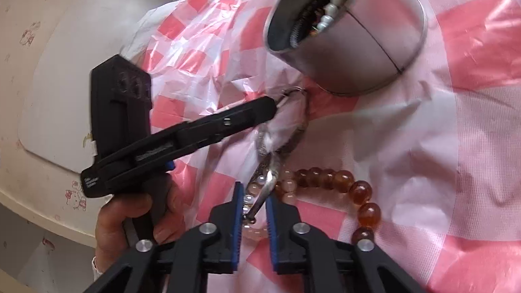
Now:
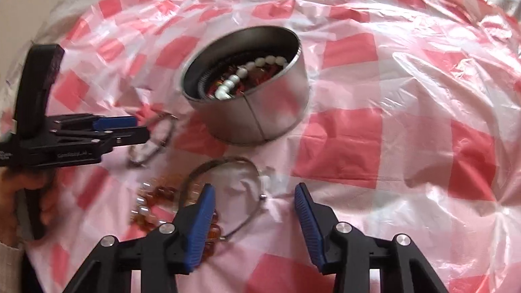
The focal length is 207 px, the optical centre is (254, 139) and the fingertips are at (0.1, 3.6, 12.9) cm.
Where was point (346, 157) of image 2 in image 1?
[507, 47]
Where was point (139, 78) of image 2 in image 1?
[231, 71]
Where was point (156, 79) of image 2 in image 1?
[250, 65]
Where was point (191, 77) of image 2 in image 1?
[280, 38]
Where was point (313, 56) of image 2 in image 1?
out of view
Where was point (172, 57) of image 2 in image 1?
[255, 36]
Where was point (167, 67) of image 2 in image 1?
[255, 47]
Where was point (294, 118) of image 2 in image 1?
[418, 32]
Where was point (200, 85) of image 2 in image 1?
[293, 41]
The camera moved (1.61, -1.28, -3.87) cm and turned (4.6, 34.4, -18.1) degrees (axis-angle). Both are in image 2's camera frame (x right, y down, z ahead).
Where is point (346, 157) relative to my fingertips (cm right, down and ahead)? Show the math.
Same point in image 1: (507, 47)
Lens distortion: too large to triangulate
Depth by eye ≈ 12.1 cm
Right of the camera ≈ 5.8 cm
Down from the camera ≈ 1.1 cm
From the fingertips = (right, down, depth) - fingertips = (5.8, 1.1, 12.1) - (0.1, 3.6, 12.9) = (5.7, -2.5, -0.8) cm
Would closing now pinch that exact spot? no
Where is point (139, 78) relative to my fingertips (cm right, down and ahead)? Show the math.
Same point in image 1: (231, 71)
Lens distortion: too large to triangulate
Depth by eye ≈ 25.2 cm
Right of the camera ≈ -16.3 cm
Down from the camera ≈ -8.6 cm
From the fingertips = (right, down, depth) - fingertips = (-16.3, -8.6, 25.2) - (0.1, 3.6, 12.9) = (-16.4, -12.2, 12.3) cm
Would closing now pinch that exact spot? no
